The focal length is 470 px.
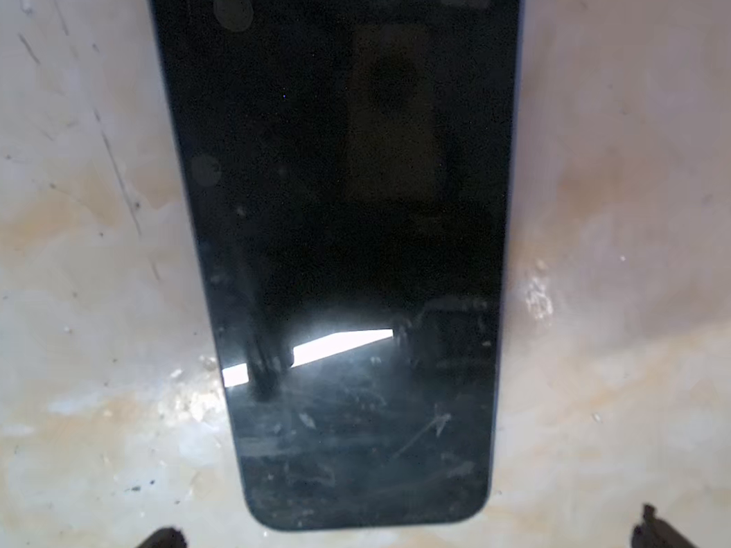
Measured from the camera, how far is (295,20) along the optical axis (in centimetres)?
9.4

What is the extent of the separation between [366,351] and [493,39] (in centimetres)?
7.1

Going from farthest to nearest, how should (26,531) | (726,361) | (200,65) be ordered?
(26,531) → (726,361) → (200,65)

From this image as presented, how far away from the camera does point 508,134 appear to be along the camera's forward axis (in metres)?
0.098

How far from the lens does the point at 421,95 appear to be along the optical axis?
0.316 ft

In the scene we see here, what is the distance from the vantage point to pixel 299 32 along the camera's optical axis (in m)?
0.095

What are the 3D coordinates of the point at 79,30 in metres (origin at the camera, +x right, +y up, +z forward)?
(-0.059, 0.047, 0.106)

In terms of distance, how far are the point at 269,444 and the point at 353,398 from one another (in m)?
0.027

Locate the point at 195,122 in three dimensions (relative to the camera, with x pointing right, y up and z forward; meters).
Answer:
(-0.034, 0.029, 0.101)

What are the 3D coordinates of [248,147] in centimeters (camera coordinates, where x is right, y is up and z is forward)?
(-2.4, 2.5, 10.2)

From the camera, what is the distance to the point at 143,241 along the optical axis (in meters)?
0.119

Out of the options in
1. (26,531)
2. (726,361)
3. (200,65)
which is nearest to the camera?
(200,65)

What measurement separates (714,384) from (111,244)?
0.165 metres

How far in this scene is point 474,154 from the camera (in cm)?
9.9

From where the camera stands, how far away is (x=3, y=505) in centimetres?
14.5

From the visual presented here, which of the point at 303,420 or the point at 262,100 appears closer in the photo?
the point at 262,100

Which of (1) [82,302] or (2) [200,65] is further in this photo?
(1) [82,302]

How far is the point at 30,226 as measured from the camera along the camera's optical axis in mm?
119

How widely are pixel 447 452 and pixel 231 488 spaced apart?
6.6cm

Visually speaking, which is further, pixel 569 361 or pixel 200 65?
pixel 569 361

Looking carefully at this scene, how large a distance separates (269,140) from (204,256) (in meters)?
0.029

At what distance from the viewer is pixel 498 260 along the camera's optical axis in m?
0.107
